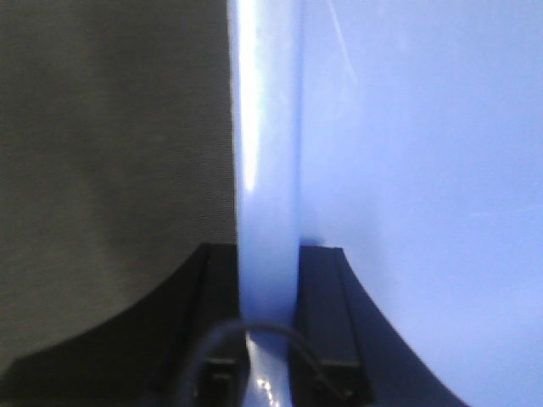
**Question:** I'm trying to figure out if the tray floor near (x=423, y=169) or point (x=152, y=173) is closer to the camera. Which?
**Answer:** tray floor near (x=423, y=169)

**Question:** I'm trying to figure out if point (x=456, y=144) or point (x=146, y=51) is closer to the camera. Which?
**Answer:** point (x=456, y=144)

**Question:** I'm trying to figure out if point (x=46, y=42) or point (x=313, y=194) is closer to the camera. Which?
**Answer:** point (x=313, y=194)

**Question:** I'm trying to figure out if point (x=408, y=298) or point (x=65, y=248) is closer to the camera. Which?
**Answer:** point (x=408, y=298)

